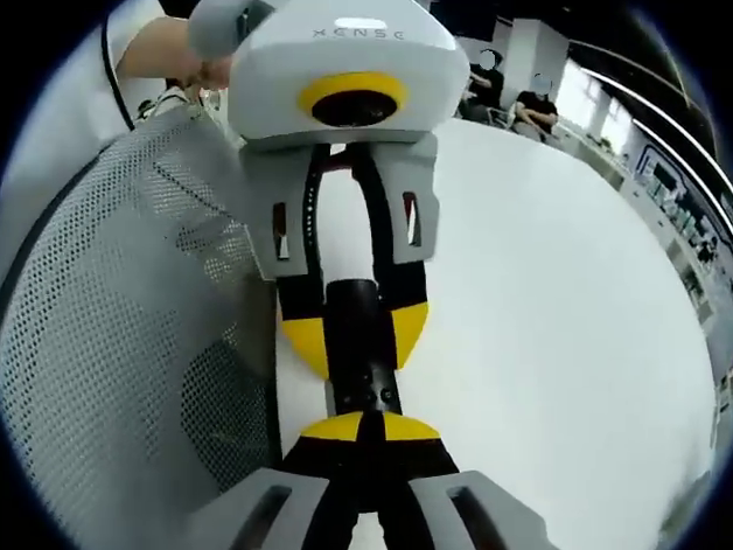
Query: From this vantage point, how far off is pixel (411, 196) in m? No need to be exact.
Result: 0.12
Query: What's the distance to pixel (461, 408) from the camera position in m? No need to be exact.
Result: 0.14
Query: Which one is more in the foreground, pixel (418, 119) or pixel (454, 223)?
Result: pixel (418, 119)
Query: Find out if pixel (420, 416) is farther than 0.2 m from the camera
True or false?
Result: False.
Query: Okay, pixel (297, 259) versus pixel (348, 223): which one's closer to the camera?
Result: pixel (297, 259)
